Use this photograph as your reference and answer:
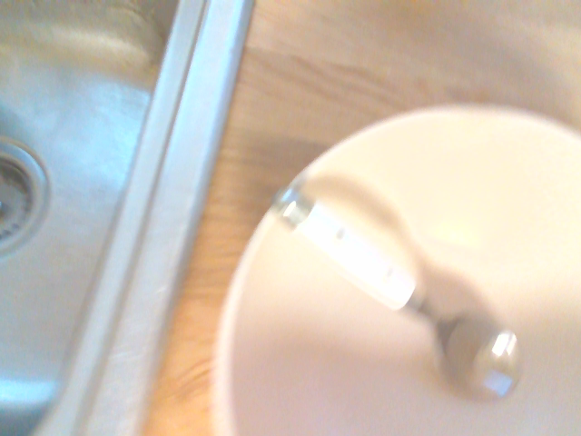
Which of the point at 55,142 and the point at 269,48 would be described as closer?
the point at 269,48

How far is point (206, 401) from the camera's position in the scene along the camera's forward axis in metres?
0.276

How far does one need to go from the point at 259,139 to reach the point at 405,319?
0.408 ft

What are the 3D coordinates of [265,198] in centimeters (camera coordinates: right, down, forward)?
(-1.4, -0.8, 30.0)

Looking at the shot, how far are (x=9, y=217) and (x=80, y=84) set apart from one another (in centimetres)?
13.6

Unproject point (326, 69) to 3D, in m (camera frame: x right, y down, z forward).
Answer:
(0.020, -0.083, 0.318)

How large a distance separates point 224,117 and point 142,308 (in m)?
0.112

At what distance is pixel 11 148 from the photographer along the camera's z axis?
1.646ft

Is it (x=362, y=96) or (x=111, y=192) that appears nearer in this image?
(x=362, y=96)

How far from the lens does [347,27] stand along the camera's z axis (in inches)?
12.78

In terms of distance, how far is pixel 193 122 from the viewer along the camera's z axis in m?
0.302

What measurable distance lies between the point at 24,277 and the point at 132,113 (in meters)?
0.173

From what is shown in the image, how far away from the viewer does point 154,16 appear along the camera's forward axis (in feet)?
1.622

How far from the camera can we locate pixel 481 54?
1.069 feet

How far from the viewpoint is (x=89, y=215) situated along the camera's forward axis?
1.609 feet

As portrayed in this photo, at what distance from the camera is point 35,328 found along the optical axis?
46.5 centimetres

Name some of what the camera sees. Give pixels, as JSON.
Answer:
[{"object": "spoon", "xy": [390, 282]}]
